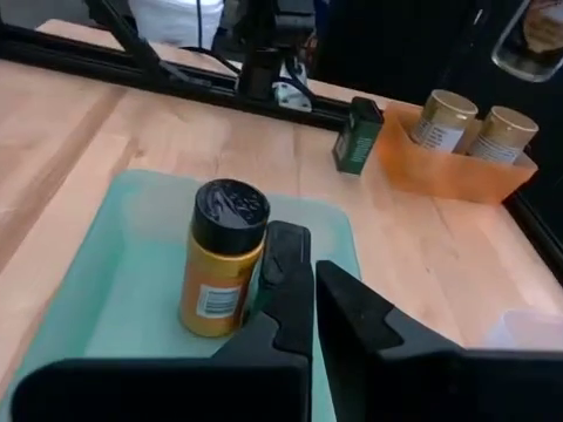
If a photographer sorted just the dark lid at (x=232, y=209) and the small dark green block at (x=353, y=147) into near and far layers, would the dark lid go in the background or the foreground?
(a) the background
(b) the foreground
b
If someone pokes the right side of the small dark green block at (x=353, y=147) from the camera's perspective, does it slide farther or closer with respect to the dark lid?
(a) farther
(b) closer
b
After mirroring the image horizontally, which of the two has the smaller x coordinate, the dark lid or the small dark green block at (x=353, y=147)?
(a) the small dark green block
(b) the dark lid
a
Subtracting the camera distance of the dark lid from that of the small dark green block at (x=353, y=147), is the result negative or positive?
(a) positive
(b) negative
a
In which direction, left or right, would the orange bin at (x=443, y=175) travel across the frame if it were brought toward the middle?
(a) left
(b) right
a
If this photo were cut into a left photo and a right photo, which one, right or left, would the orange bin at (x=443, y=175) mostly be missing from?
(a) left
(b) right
a
